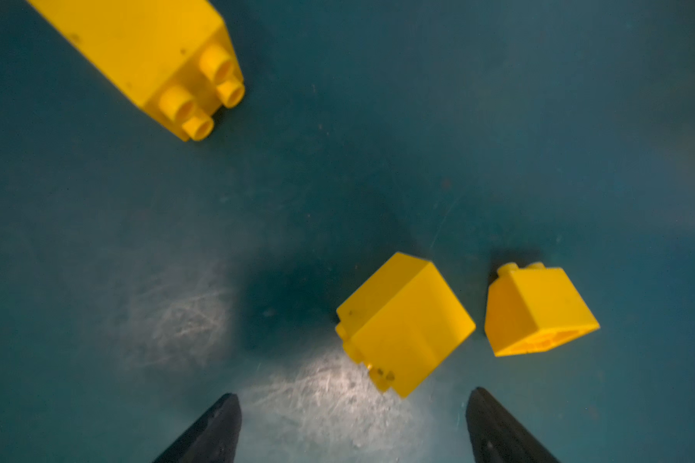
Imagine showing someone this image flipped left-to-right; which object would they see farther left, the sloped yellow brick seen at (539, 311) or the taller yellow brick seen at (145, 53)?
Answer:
the sloped yellow brick
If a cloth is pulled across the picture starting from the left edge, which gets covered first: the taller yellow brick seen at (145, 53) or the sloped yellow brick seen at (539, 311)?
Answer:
the taller yellow brick
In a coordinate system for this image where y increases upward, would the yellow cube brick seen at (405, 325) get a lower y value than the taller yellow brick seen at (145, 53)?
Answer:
yes
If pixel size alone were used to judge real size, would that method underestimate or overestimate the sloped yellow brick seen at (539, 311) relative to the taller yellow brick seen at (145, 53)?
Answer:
underestimate
